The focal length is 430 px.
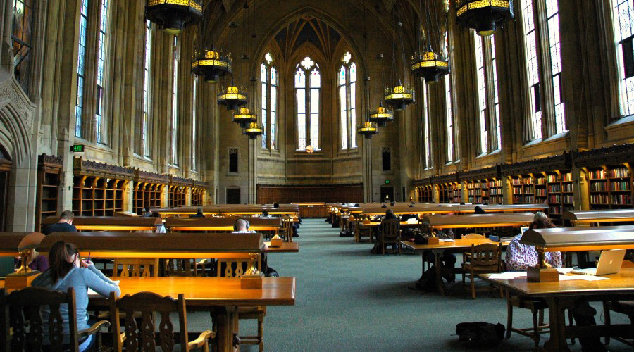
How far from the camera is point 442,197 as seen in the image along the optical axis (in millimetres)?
22578

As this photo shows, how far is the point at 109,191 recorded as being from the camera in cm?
1305

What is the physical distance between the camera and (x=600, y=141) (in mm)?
10641

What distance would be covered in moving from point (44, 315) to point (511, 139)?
1564 cm

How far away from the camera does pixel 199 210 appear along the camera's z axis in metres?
9.92

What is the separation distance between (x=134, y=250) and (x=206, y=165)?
2402 cm

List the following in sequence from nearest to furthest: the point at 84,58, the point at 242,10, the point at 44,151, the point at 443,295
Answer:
the point at 443,295 → the point at 44,151 → the point at 84,58 → the point at 242,10

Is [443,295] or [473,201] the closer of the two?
[443,295]

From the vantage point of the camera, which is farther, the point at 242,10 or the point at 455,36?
the point at 242,10

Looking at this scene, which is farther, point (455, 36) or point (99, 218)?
point (455, 36)

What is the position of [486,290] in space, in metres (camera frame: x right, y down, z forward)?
(2.37, 1.60, 5.96)

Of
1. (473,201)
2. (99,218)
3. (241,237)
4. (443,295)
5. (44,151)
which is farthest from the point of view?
(473,201)

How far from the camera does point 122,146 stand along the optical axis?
1431cm

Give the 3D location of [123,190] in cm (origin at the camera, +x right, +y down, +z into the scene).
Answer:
(-623, 47, 1373)

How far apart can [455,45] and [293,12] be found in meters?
12.9

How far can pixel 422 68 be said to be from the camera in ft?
41.5

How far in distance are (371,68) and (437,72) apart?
1683 centimetres

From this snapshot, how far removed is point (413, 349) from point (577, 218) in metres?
4.68

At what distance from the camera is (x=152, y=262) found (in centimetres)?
409

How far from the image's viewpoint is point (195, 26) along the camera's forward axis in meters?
24.2

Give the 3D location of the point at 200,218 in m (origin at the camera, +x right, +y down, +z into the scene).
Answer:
(-2.22, 0.81, 8.12)

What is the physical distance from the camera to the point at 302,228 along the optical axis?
1944 centimetres

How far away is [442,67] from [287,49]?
21178 mm
